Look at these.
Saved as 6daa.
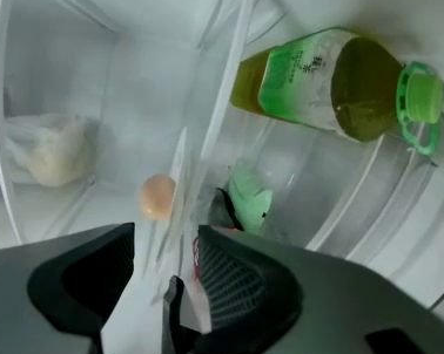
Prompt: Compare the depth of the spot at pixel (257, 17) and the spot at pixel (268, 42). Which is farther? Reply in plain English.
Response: The spot at pixel (268, 42) sits farther back.

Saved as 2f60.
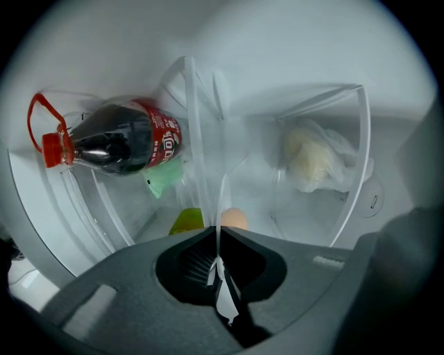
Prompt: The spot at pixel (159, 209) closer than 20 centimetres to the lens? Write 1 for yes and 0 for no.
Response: 0

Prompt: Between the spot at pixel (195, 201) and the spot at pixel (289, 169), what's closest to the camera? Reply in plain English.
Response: The spot at pixel (289, 169).

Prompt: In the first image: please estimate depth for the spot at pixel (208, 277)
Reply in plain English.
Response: Somewhere near 9.9 centimetres.

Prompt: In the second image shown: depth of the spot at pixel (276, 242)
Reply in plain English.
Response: I'd estimate 6.8 centimetres.

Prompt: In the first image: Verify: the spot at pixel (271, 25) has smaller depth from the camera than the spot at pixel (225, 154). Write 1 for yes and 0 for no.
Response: 1

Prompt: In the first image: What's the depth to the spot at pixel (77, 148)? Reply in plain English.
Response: I'd say 26.7 centimetres.

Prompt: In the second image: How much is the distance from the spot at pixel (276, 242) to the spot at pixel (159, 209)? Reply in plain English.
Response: Somewhere around 46.8 centimetres.

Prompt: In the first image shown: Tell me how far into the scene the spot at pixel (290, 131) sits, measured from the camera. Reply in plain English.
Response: That's 40.9 centimetres.

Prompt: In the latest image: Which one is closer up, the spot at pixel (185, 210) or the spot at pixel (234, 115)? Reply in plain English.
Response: The nearer one is the spot at pixel (234, 115).

